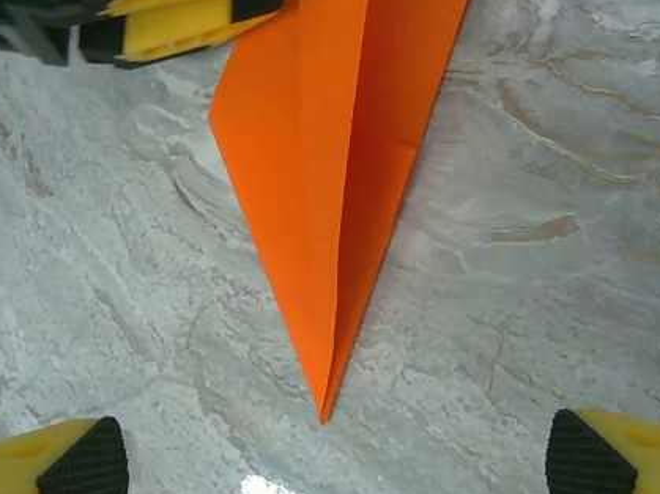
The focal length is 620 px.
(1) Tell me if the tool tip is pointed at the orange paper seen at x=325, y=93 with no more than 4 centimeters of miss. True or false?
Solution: True.
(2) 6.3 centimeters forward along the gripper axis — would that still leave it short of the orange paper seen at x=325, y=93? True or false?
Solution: True.
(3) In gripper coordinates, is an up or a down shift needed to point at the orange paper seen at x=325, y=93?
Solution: Up.
